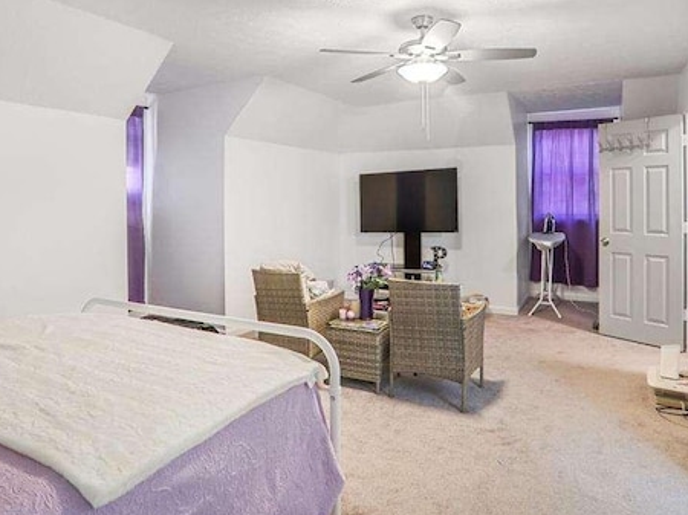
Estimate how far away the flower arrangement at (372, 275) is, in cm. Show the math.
Opposite edges: (346, 275), (392, 274)
Real size ~ 34.5 cm
Apparent size = sqrt((392 - 346)**2 + (275 - 274)**2) = 46 px
Focal length ~ 480 px
Depth = focal length * real size / apparent size = 480 * 34.5 / 46 = 360.0 cm
